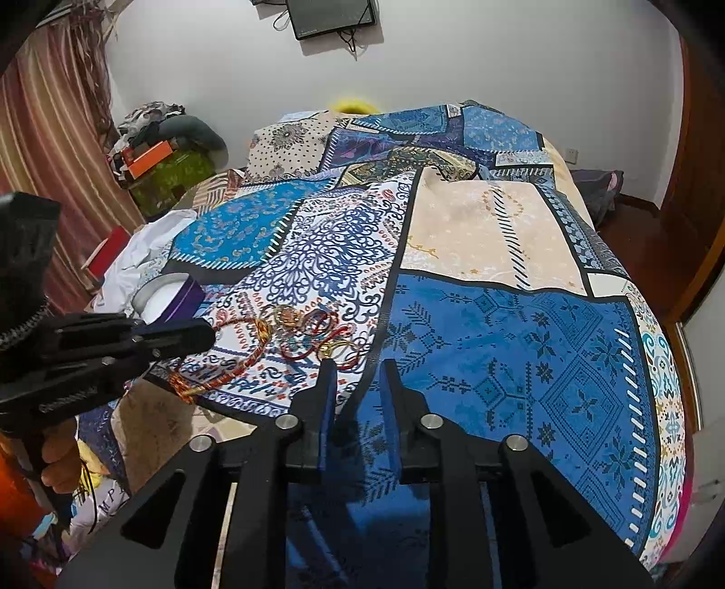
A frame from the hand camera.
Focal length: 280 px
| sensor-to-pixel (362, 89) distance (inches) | 45.3 |
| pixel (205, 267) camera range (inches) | 13.6 |
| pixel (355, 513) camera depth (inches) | 3.5 |
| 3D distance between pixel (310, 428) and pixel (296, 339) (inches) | 4.4 |
